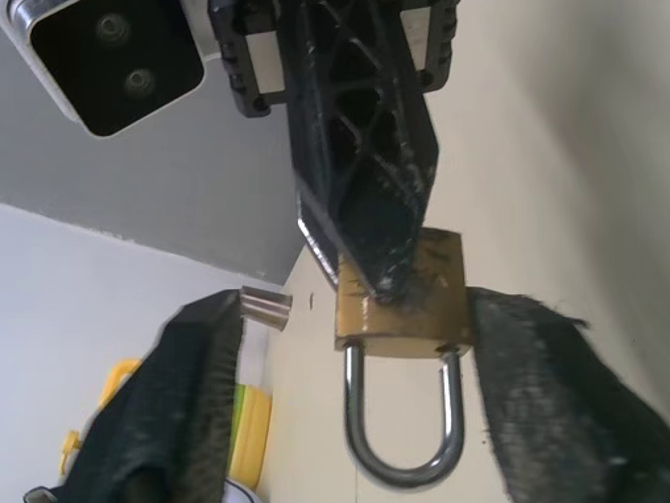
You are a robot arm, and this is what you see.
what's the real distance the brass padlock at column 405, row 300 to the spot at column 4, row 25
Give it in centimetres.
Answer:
11.9
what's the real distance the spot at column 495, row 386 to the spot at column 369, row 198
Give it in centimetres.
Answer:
3.8
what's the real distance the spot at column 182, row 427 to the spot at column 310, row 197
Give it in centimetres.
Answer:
4.9
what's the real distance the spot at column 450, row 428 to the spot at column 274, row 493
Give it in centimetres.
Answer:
49.4
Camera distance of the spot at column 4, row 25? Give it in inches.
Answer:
4.9
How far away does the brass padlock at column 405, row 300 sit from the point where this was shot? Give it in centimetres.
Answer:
9.7
